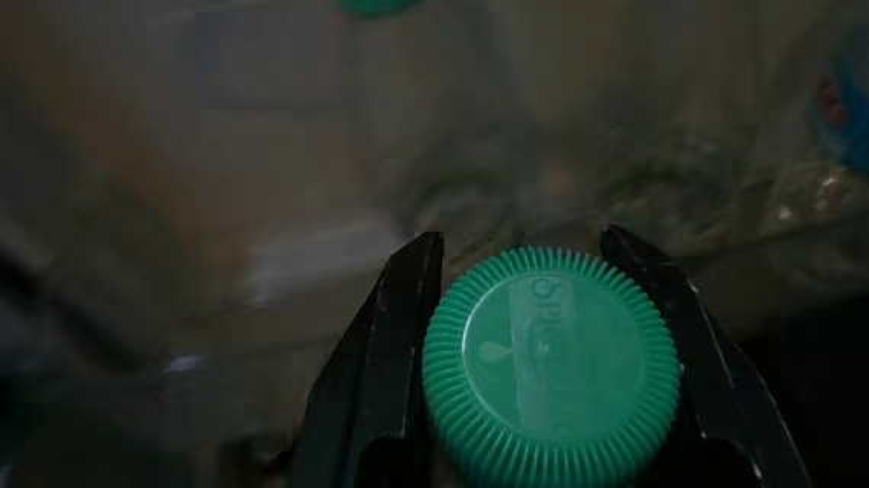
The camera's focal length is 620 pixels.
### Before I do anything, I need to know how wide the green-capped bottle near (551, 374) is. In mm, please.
about 29 millimetres

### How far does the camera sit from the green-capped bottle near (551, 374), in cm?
about 6.9 centimetres

